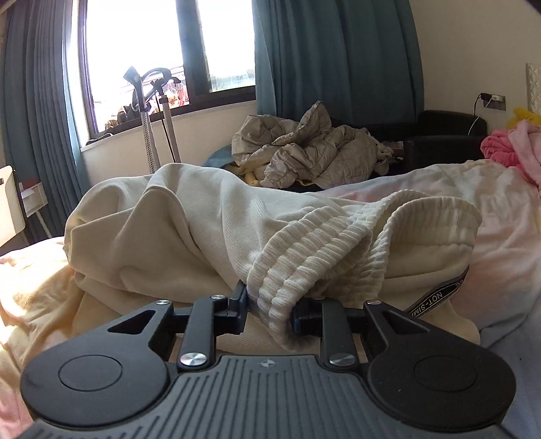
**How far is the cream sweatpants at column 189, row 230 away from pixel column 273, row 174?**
2.6 ft

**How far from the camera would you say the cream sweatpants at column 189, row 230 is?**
0.7 ft

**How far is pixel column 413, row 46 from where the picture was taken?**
4.2 ft

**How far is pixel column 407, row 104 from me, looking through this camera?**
4.9 ft

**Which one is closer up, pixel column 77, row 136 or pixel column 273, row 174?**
pixel column 273, row 174

